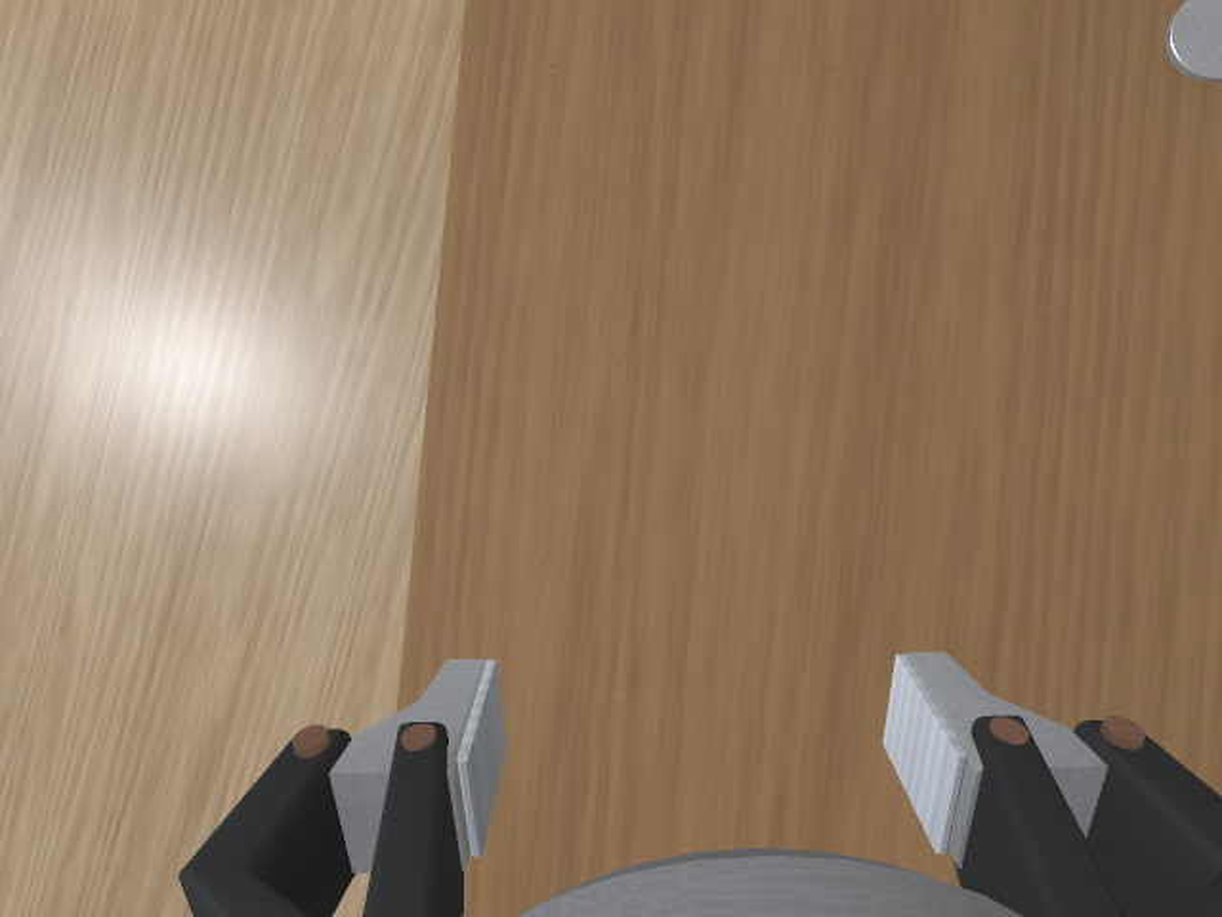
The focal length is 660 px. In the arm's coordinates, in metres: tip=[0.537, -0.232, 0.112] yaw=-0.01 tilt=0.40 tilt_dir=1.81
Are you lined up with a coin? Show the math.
Coin: pixel (1196, 39)
Going straight down, the gripper lands at: (694, 635)
Error right in the picture ≈ 0.112 m
Error up in the picture ≈ 0.132 m
Picture right, in the arm's axes = (cos(yaw), sin(yaw)) = (cos(-0.01), sin(-0.01)) = (1.000, -0.010)
Picture up, in the arm's axes = (-sin(yaw), cos(yaw)) = (0.010, 1.000)
Move = error right * picture right + error up * picture up = 0.112 * (1.000, -0.010) + 0.132 * (0.010, 1.000) = (0.113, 0.131) m
New position = tip + move = (0.537, -0.232) + (0.113, 0.131) = (0.650, -0.101) m
Length of the move = sqrt(0.113^2 + 0.131^2) = 0.173 m
Lined up (within 0.02 m)? 0.173 >= 0.02, so no
